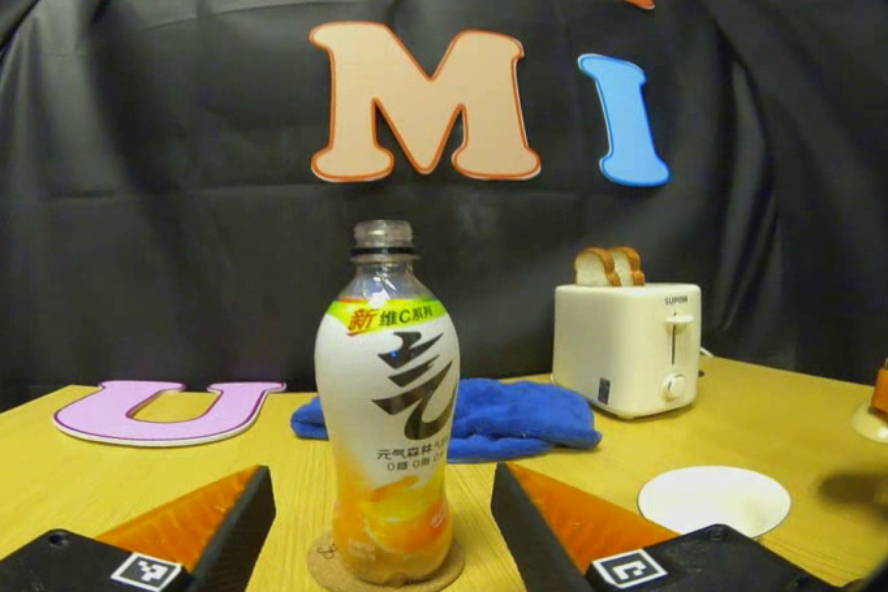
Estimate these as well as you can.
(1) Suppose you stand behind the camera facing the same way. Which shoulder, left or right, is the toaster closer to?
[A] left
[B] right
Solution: [B]
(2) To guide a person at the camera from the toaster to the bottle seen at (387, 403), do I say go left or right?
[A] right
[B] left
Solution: [B]
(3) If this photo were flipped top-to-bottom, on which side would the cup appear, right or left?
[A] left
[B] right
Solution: [B]
